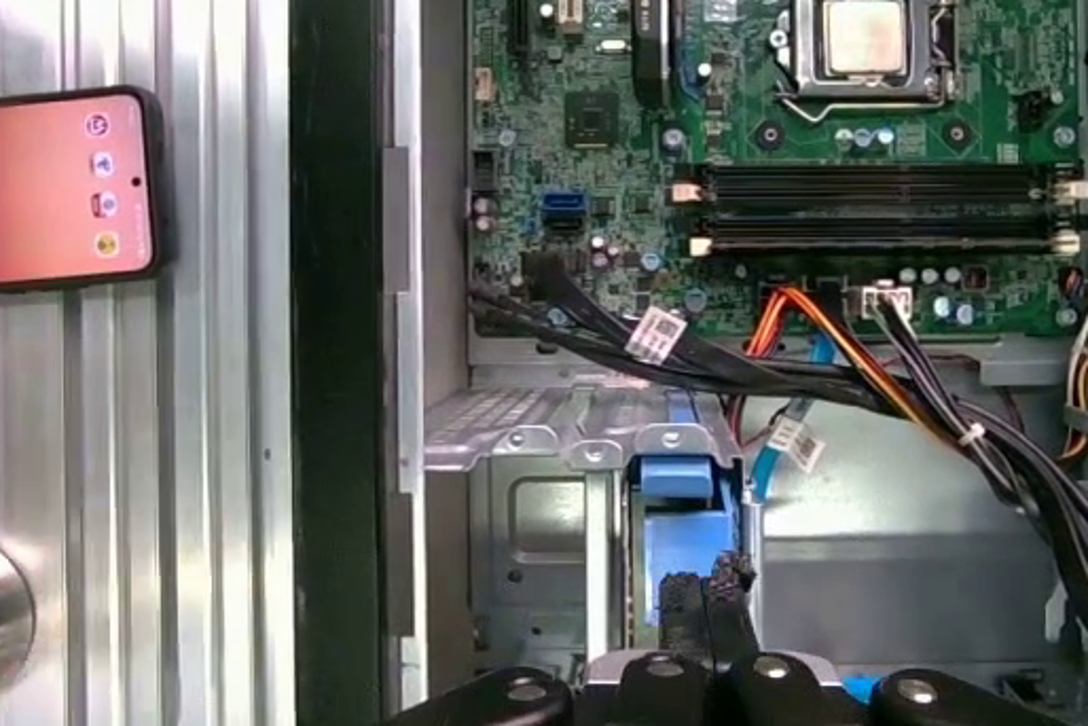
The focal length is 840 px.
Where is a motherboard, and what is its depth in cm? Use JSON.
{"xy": [775, 1], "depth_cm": 33.5}
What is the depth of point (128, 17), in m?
0.352
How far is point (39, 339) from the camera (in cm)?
35.2
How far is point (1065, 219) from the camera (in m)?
0.319
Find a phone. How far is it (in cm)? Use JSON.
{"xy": [66, 164], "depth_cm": 33.9}
